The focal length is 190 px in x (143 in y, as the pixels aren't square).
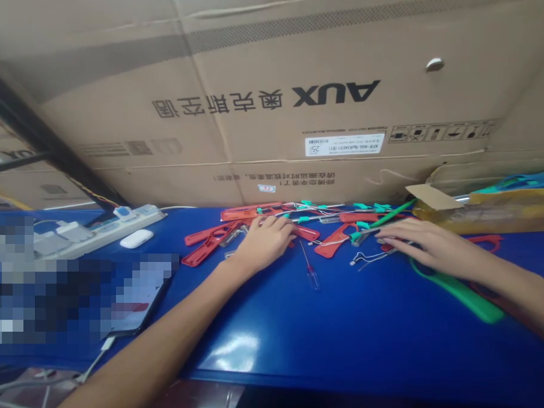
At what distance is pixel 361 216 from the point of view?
0.43m

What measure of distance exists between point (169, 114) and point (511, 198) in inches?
24.39

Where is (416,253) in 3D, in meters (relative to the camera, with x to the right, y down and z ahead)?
(0.207, 0.093, 0.265)

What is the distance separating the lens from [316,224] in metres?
0.44

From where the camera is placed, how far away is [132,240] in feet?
1.47

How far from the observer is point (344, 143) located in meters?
0.36

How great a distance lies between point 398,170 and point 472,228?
0.20 meters

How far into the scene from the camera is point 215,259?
1.295ft

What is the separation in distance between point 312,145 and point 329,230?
237 mm

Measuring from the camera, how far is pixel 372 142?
0.35m

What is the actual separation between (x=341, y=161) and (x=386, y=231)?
7.95 inches

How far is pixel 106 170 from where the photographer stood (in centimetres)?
51.3

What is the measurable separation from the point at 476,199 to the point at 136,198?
78.8 centimetres

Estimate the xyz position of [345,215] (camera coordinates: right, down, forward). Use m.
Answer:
(0.169, 0.036, 0.434)

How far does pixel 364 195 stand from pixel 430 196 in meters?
0.14

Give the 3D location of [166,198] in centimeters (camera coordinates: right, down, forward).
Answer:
(-30.3, -2.1, 57.8)

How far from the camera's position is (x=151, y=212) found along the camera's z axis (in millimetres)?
517

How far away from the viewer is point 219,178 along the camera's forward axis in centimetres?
47.9
